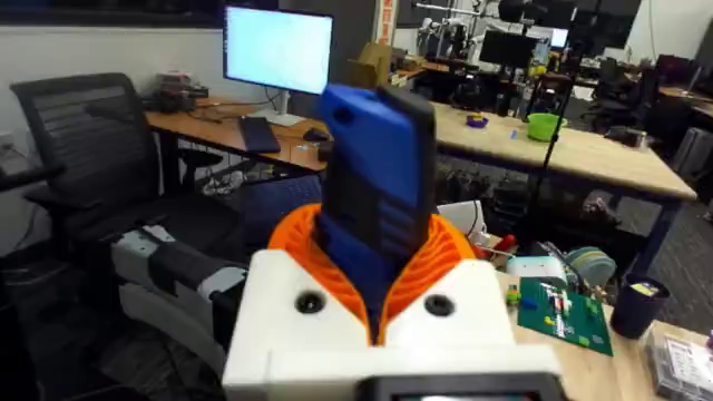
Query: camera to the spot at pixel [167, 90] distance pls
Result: Roughly 221.0 cm.
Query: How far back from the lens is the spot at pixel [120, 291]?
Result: Around 53.2 cm.
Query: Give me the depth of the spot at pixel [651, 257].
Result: Looks like 205.2 cm.
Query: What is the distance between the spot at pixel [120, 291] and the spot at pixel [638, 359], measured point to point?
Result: About 82.5 cm, straight-line.
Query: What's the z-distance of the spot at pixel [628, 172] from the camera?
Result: The depth is 206.6 cm.
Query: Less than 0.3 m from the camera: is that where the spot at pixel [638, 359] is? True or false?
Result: false
